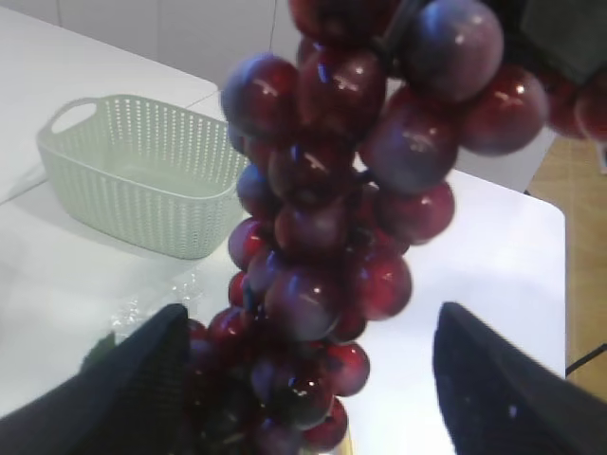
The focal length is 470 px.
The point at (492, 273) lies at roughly 22 in from the camera.
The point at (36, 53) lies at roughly 32 in from the camera.
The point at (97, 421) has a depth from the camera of 3 in.
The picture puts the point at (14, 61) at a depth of 31 in.
